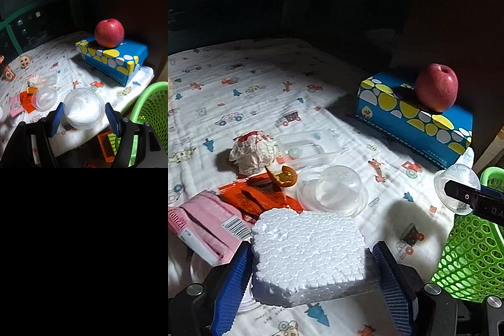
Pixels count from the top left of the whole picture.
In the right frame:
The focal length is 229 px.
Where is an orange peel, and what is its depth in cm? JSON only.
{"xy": [284, 176], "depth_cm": 26.4}
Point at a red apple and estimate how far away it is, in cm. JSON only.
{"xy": [436, 87], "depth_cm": 30.4}
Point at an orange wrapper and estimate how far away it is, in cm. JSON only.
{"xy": [260, 198], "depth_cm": 25.2}
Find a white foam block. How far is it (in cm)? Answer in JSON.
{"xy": [308, 239], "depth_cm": 11.5}
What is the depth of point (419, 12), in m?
0.349
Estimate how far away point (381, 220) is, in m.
0.289
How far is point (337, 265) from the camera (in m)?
0.101
